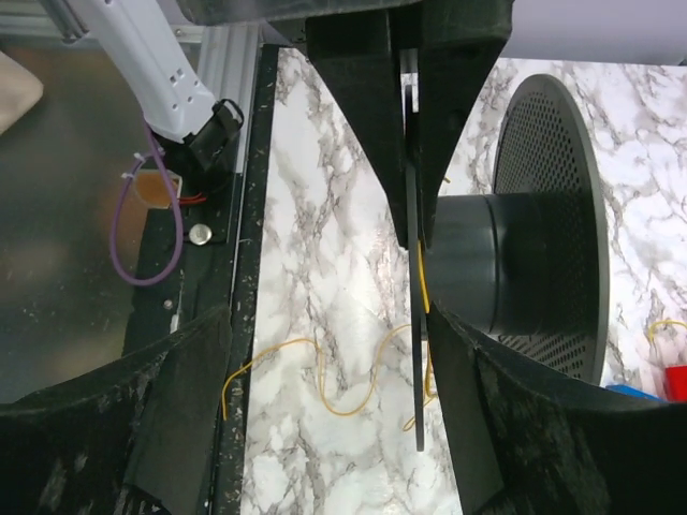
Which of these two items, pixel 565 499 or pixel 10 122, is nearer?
pixel 565 499

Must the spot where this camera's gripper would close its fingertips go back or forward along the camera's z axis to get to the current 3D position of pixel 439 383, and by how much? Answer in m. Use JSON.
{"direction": "back", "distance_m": 0.020}

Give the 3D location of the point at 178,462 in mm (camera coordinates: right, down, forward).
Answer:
(-40, 48, 99)

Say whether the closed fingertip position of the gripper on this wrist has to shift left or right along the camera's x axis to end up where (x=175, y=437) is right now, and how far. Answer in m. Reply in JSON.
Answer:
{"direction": "left", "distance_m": 0.034}

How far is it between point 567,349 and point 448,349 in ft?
0.280

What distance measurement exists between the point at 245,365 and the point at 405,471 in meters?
0.228

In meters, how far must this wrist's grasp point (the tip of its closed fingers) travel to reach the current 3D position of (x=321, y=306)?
0.401

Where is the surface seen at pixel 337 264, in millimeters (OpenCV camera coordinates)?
(-12, 6, 568)

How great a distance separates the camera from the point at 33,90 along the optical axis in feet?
2.029

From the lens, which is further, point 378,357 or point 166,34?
point 378,357

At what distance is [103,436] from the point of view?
0.226 feet

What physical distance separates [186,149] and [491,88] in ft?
1.610

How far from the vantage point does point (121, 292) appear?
540 millimetres

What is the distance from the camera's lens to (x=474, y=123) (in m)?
0.654

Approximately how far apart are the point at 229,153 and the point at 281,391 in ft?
1.072

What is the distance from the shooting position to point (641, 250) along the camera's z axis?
59.3 cm

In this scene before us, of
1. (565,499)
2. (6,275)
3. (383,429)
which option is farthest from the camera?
(6,275)

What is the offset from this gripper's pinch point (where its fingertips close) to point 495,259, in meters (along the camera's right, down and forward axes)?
(0.078, -0.020, 0.055)

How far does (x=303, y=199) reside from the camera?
599 mm

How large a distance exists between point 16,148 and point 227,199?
32.1 centimetres

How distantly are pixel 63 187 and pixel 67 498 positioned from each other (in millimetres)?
647

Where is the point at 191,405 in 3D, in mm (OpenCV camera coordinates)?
(-39, 37, 107)

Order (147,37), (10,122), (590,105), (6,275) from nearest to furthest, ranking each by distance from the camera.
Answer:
1. (147,37)
2. (6,275)
3. (10,122)
4. (590,105)

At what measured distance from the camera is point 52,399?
2.80 inches

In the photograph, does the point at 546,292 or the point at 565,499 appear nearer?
the point at 565,499

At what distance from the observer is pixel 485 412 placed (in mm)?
87

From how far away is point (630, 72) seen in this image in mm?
703
